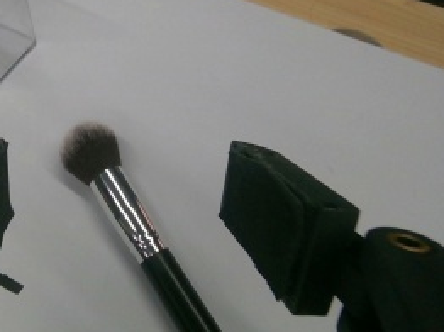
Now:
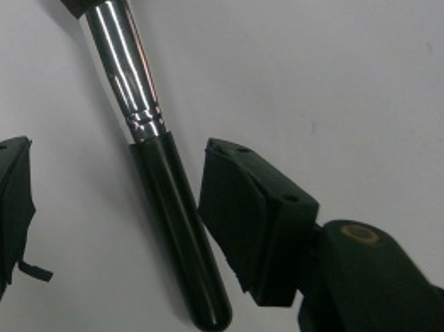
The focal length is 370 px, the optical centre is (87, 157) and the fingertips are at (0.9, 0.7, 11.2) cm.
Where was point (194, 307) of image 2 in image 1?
out of view
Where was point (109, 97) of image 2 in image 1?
[119, 232]
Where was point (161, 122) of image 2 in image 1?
[159, 242]
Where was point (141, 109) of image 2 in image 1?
[141, 233]
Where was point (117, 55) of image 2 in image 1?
[119, 201]
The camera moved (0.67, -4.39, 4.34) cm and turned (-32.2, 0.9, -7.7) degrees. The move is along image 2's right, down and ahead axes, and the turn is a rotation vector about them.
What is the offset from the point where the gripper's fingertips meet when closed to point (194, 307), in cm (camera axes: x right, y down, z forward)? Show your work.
Match in image 1: out of view, so can't triangulate
Estimated depth ≈ 13.8 cm
Right of the camera = (x - centre x) · depth / focal length = (194 - 87) · 13.8 / 370 = 4.0 cm
Down from the camera = (y - centre y) · depth / focal length = (307 - 157) · 13.8 / 370 = 5.6 cm
Offset = (right, down, depth) - fingertips = (4.0, 5.6, 13.8) - (0.9, 0.7, 11.2) = (3.1, 4.9, 2.6) cm
Is that point where the fingertips would close? no
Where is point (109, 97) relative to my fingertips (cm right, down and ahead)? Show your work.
Match in image 1: (119, 232)
Lens distortion: small
With the camera's turn undone = (119, 232) rotated by (32.2, -0.9, 7.7) degrees = (118, 21)
Parallax in y = 21 - 97 = -76 px
Pixels from centre = 21 - 157 = -136 px
Depth = (focal length · move down - pixels from centre · move ahead) / parallax = (370 · (-4.39) - (-136) · 4.34) / (-76) = (-1624.3 - (-590.24)) / (-76) = -1034.06 / (-76) = 13.6 cm
Right of the camera = (x - centre x) · depth / focal length = (109 - 87) · 13.6 / 370 = 0.8 cm
Down from the camera = (y - centre y) · depth / focal length = (97 - 157) · 13.6 / 370 = -2.2 cm
Offset = (right, down, depth) - fingertips = (0.8, -2.2, 13.6) - (0.9, 0.7, 11.2) = (-0.1, -2.9, 2.4) cm
Is that point where the fingertips would close? no
